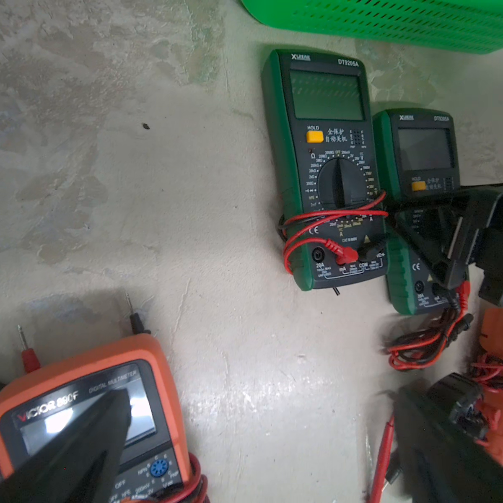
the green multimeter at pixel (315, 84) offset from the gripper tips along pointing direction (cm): 18
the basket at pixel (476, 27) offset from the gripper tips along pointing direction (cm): 23
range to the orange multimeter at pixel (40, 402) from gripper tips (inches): 5
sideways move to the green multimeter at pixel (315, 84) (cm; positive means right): 4
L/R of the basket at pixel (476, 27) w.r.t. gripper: right
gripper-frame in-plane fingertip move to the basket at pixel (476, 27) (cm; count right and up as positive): (18, 14)
